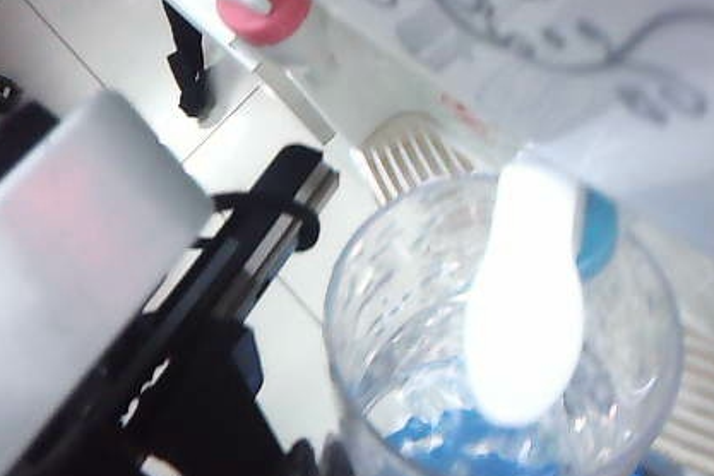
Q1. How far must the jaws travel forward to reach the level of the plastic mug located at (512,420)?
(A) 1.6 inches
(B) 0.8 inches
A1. B

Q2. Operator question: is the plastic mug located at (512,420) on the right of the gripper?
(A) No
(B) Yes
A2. B

